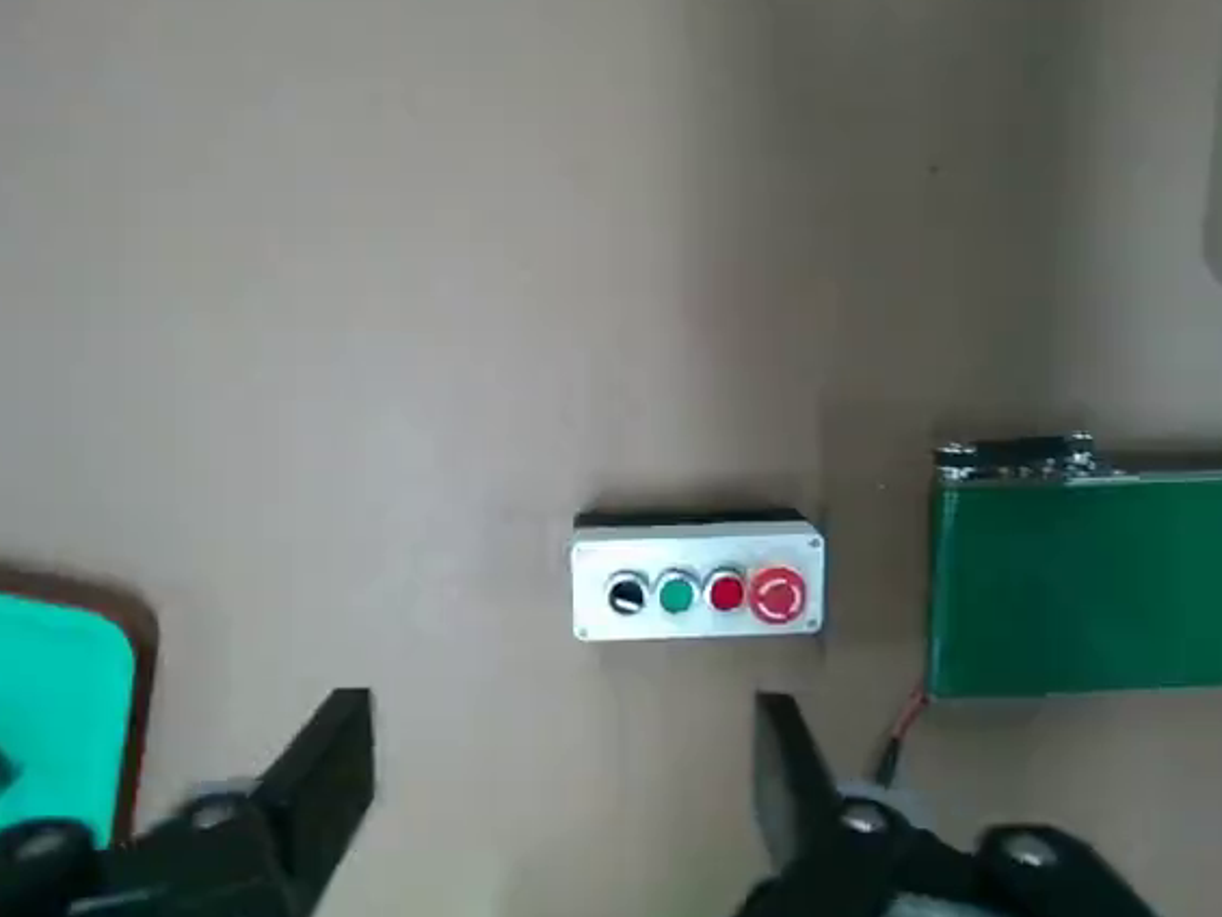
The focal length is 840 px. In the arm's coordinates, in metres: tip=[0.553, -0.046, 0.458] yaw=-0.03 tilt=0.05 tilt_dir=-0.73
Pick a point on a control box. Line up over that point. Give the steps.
Control box: pixel (695, 576)
Going straight down, the gripper lands at: (584, 414)
Error right in the picture ~ 0.074 m
Error up in the picture ~ -0.101 m
Picture right, in the arm's axes = (cos(yaw), sin(yaw)) = (cos(-0.03), sin(-0.03)) = (1.000, -0.030)
Picture up, in the arm's axes = (-sin(yaw), cos(yaw)) = (0.030, 1.000)
Move = error right * picture right + error up * picture up = 0.074 * (1.000, -0.030) + (-0.101) * (0.030, 1.000) = (0.071, -0.103) m
New position = tip + move = (0.553, -0.046) + (0.071, -0.103) = (0.624, -0.149) m
Distance to move = sqrt(0.071**2 + (-0.103)**2) = 0.125 m
Already lined up (within 0.02 m)? 0.125 >= 0.02, so no
